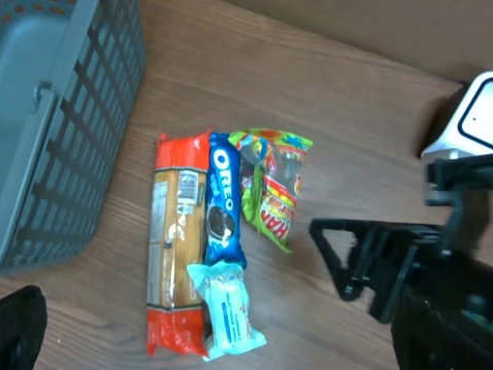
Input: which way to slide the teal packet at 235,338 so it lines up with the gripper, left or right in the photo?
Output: Left
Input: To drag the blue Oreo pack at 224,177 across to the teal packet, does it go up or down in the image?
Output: Down
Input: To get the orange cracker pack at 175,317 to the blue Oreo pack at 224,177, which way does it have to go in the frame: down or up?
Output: Up
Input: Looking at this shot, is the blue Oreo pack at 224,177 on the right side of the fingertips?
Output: Yep
